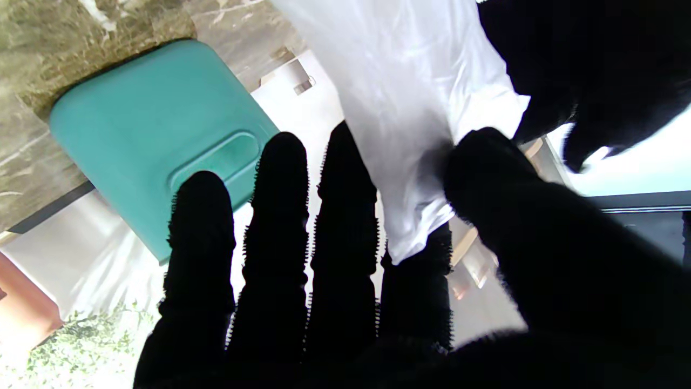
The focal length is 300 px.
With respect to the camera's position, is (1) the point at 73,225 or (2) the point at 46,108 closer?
(2) the point at 46,108

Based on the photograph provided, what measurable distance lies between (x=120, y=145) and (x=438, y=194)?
0.233 metres

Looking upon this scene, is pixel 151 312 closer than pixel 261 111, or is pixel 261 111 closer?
pixel 261 111

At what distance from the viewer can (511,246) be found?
6.2cm

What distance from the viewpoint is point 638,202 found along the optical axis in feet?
7.401

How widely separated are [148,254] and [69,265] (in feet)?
0.359

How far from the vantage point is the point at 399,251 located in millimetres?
99

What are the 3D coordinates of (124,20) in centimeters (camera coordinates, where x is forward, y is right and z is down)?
(19.2, -13.9, -11.4)

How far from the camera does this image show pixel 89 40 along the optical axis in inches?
7.39

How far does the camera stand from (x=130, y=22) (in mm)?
198

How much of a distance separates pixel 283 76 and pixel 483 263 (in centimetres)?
74.3

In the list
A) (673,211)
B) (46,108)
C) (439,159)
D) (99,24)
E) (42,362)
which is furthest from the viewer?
(673,211)

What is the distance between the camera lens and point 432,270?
0.325 ft

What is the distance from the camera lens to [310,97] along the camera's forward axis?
2.262 ft

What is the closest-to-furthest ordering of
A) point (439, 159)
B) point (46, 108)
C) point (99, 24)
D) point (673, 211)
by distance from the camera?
1. point (439, 159)
2. point (99, 24)
3. point (46, 108)
4. point (673, 211)

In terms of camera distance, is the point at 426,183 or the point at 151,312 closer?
the point at 426,183

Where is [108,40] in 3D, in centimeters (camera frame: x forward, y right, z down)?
(20.0, -15.6, -10.5)

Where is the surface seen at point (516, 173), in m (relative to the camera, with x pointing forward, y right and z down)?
(0.072, 0.045, -0.005)

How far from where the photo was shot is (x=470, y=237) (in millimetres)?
829

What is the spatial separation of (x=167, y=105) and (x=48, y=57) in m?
0.072

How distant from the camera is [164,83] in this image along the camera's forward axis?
0.238 metres

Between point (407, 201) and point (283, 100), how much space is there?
62.3 cm

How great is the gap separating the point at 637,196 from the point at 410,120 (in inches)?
125.97
